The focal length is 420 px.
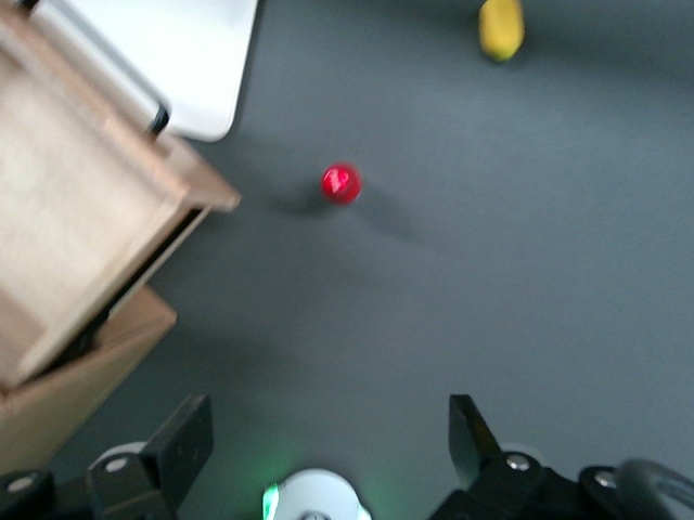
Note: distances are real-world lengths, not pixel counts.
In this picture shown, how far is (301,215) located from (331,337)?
0.205 meters

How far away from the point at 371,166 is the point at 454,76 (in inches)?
7.17

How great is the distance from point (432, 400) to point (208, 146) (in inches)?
21.50

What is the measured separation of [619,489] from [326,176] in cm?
41.8

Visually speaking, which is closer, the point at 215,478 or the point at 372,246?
the point at 372,246

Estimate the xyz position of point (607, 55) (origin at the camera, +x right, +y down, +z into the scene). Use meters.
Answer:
(0.379, -0.304, 0.614)

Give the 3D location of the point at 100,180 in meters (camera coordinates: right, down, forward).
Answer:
(-0.239, -0.076, 0.393)

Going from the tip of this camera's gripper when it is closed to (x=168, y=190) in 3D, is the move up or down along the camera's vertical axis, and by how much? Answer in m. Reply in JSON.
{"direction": "up", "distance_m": 0.109}

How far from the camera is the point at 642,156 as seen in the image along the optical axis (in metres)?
0.632

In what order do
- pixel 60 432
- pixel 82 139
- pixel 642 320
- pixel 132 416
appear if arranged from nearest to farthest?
1. pixel 82 139
2. pixel 60 432
3. pixel 642 320
4. pixel 132 416

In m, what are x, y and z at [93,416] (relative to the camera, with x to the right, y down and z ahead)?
(-0.447, 0.271, 0.717)

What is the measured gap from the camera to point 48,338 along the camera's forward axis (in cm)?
36.2

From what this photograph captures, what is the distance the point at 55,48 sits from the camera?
0.344 m

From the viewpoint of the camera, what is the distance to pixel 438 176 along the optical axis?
2.117 feet

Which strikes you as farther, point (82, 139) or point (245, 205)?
point (245, 205)

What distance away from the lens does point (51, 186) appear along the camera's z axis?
1.306 feet

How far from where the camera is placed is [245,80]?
2.078 ft

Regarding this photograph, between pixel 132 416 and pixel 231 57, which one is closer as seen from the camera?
pixel 231 57

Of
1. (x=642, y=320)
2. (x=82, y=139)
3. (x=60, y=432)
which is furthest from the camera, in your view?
(x=642, y=320)

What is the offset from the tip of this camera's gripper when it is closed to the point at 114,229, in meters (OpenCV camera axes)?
(-0.219, -0.084, 0.245)

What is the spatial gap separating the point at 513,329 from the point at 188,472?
0.635m

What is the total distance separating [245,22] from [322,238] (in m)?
0.345

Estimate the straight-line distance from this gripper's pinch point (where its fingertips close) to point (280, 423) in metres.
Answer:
0.608

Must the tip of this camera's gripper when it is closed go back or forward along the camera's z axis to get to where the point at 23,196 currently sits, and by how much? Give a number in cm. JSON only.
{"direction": "forward", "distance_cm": 24.7}

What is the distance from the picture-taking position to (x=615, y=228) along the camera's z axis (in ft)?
2.126

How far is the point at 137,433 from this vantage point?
719 mm

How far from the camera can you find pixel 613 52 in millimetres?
613
